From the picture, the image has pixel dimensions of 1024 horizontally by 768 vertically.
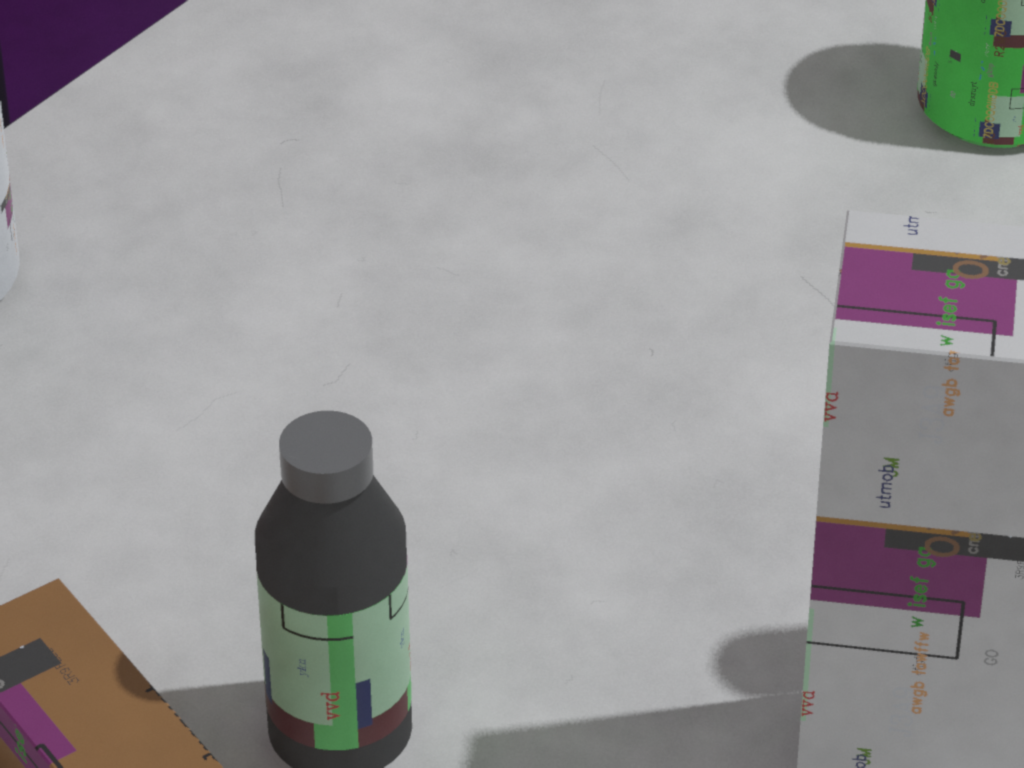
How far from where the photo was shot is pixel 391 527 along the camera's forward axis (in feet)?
3.754

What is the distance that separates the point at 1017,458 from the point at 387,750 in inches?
10.26

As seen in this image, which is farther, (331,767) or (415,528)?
(415,528)

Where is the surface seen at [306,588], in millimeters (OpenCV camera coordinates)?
(-66, 66, 1137)

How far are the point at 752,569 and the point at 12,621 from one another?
267 mm

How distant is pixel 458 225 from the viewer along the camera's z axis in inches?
55.89

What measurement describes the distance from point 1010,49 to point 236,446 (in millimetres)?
355

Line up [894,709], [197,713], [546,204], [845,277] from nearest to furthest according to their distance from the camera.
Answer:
1. [845,277]
2. [894,709]
3. [197,713]
4. [546,204]

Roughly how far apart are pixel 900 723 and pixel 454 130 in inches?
16.51

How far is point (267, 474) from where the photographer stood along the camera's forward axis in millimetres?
1310

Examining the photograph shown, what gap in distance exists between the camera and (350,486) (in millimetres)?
1123

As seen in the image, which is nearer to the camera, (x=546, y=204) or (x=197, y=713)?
(x=197, y=713)

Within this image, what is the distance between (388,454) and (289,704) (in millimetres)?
163

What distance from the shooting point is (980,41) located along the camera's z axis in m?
1.417

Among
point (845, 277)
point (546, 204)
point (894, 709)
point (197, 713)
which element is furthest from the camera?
point (546, 204)

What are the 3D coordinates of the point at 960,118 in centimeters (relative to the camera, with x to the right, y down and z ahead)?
(18.4, -10.9, 144.6)

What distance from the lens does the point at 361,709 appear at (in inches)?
46.30

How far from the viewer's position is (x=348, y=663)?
1160mm

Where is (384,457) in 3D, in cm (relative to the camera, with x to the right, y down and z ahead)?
(-4.8, 2.7, 131.7)

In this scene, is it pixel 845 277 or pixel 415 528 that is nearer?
pixel 845 277

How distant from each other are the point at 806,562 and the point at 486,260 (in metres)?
0.207

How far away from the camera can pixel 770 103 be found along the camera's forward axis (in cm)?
148.0

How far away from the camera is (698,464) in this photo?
1.314 m
